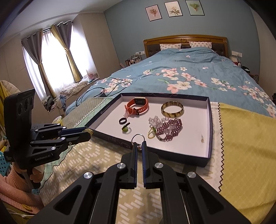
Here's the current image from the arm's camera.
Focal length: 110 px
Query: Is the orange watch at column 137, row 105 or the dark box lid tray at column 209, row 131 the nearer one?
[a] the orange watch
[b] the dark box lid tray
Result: b
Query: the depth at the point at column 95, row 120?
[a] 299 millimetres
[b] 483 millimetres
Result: a
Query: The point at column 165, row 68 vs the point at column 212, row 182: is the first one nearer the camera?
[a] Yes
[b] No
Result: b
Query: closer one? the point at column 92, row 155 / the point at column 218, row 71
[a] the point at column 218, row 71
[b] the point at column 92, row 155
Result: b
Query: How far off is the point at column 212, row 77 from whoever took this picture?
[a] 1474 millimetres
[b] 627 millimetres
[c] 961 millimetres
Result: b
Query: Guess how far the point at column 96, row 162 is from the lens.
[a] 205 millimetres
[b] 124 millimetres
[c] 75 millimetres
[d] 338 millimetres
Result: a
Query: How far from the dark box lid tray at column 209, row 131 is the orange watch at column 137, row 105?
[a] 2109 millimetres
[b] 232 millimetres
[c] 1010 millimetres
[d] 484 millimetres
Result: b
